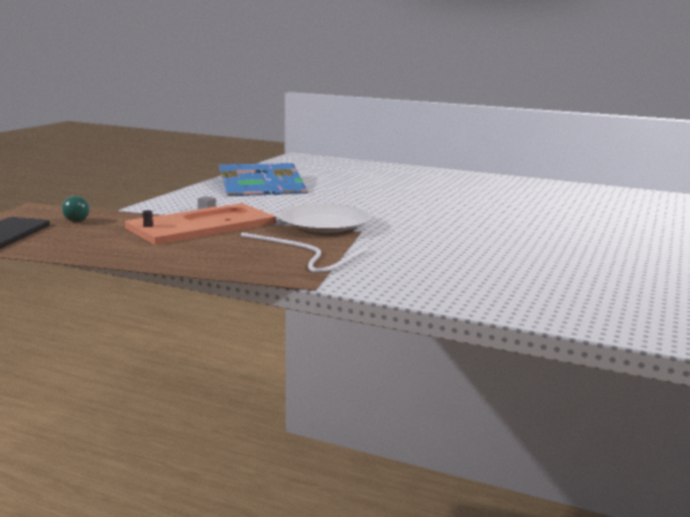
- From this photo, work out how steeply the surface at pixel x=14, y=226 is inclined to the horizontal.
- around 0°
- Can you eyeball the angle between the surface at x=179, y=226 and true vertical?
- around 87°
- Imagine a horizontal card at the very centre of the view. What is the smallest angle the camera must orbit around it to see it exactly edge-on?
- around 18°
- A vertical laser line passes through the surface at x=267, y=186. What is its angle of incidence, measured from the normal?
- around 11°
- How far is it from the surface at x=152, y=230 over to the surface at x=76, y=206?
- around 14.2 centimetres
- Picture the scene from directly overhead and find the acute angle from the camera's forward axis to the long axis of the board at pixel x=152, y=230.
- around 51°
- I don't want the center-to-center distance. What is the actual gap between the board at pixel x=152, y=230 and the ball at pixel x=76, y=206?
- around 6.6 centimetres
